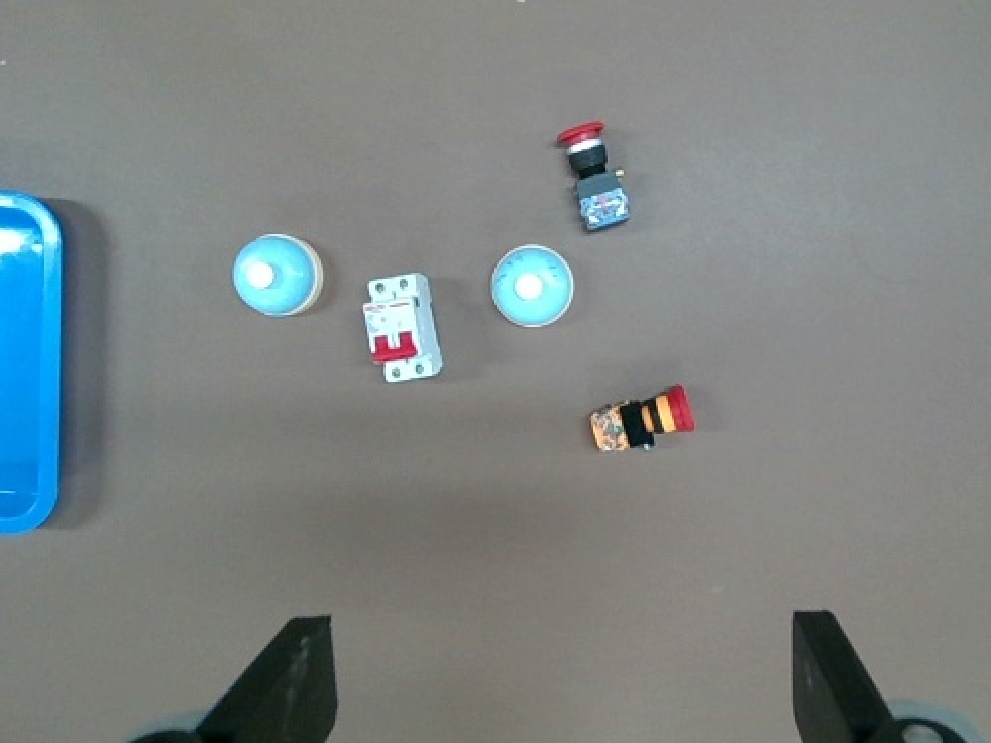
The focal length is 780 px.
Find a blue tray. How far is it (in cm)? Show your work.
Position in the image: (11, 229)
Edges: (13, 192), (13, 532)
Size in the image = 532 - 192 = 340 px
Real size ≈ 25.9 cm
Depth = focal length · real size / size in the image = 780 · 25.9 / 340 = 59.4 cm
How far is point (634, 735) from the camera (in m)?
0.651
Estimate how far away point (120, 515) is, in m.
0.631
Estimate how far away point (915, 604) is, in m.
0.645
